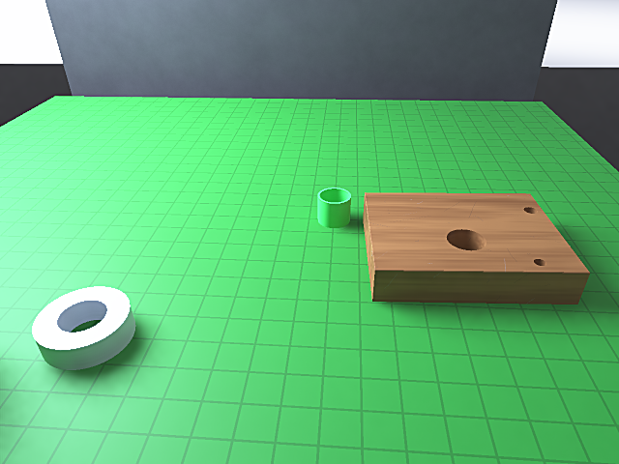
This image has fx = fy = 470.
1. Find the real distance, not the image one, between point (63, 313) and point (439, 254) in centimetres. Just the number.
27
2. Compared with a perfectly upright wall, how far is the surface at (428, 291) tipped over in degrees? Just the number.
0
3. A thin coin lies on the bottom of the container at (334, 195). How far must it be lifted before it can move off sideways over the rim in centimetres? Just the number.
2
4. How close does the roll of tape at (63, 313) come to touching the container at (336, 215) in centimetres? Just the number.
19
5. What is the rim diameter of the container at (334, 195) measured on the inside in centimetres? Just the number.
3
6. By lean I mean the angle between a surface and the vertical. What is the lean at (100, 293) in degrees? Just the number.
90
